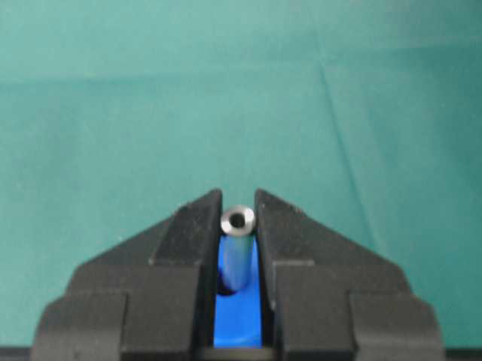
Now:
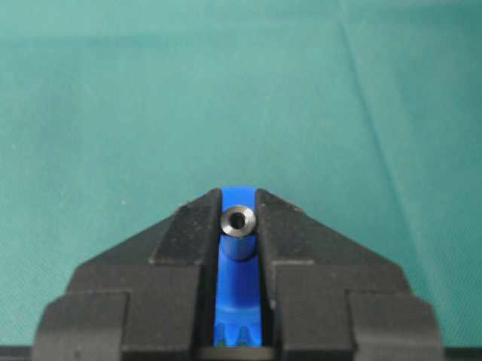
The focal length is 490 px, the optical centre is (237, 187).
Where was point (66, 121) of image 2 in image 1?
[66, 159]
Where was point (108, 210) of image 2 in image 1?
[104, 242]
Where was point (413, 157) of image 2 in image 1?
[385, 191]
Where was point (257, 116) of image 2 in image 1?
[242, 154]
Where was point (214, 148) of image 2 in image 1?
[202, 184]
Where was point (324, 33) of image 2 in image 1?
[305, 75]
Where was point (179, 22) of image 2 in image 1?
[171, 65]
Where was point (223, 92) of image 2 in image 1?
[211, 131]
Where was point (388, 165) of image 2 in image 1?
[362, 199]
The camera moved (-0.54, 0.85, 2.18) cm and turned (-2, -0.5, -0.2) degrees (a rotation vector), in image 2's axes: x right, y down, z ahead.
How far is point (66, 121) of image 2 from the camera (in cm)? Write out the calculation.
Same point in image 1: (66, 159)
Lens distortion: small
Without the rotation = (66, 159) rotated by (2, 0.5, 0.2) degrees = (70, 141)
Parallax in y = 141 − 121 = 20 px
Pixels from centre = 141 − 187 = -46 px
Depth = (focal length × move down − pixels from centre × move ahead) ÷ parallax = (490 × 0.85 − (-46) × 2.18) ÷ 20 = (416.5 − (-100.28)) ÷ 20 = 516.78 ÷ 20 = 25.8 cm
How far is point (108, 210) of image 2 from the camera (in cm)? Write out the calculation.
Same point in image 1: (104, 242)
Lens distortion: small
Without the rotation = (104, 242) rotated by (2, 0.5, 0.2) degrees = (109, 224)
Parallax in y = 224 − 210 = 14 px
Pixels from centre = 224 − 187 = 37 px
Depth = (focal length × move down − pixels from centre × move ahead) ÷ parallax = (490 × 0.85 − 37 × 2.18) ÷ 14 = (416.5 − 80.66) ÷ 14 = 335.84 ÷ 14 = 24.0 cm
